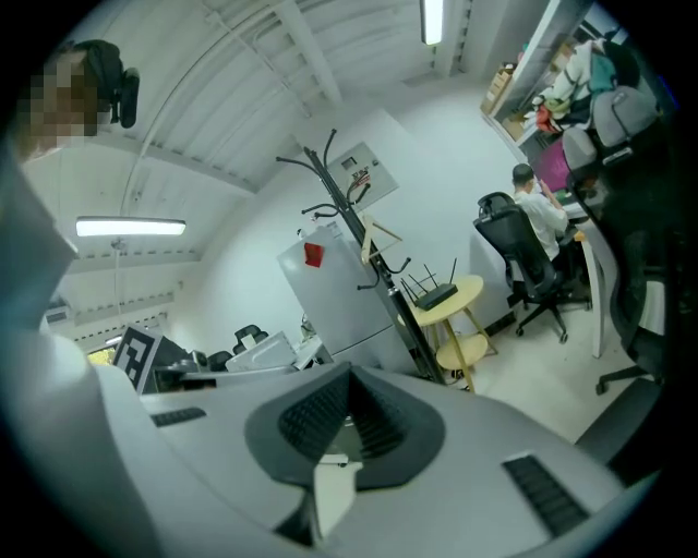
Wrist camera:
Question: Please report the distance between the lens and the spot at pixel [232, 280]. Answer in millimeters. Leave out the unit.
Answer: 2120

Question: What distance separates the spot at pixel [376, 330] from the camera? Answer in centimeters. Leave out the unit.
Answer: 110.9

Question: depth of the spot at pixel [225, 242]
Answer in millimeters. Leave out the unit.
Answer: 2120

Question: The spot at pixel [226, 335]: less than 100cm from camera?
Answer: no

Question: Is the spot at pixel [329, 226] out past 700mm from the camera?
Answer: yes

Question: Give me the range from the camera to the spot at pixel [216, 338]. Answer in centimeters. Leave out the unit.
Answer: 240.5

